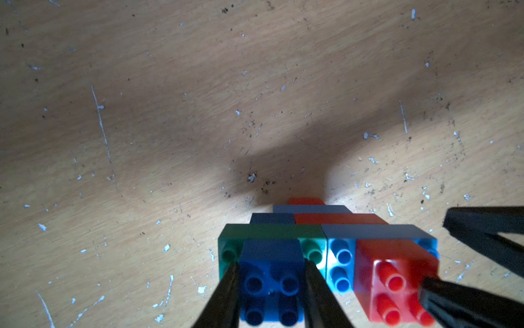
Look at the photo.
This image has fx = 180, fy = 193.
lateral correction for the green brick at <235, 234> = Left.
